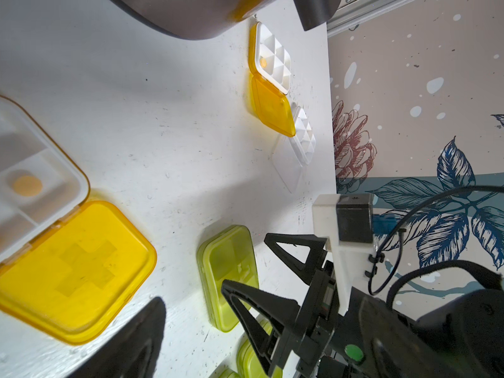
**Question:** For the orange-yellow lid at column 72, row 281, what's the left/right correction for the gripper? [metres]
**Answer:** 0.125 metres left

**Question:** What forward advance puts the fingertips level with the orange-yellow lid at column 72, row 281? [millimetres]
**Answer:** 36 millimetres

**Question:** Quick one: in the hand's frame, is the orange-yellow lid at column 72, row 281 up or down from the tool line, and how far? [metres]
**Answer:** 0.028 metres down

